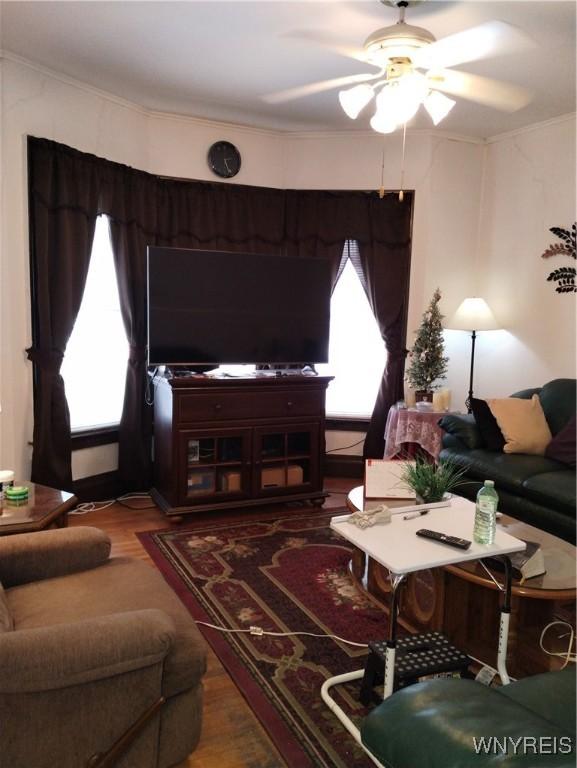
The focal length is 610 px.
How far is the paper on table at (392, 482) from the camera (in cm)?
300.6
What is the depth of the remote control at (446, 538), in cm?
204.7
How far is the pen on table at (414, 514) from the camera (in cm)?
232.7
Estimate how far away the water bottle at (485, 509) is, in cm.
205.7
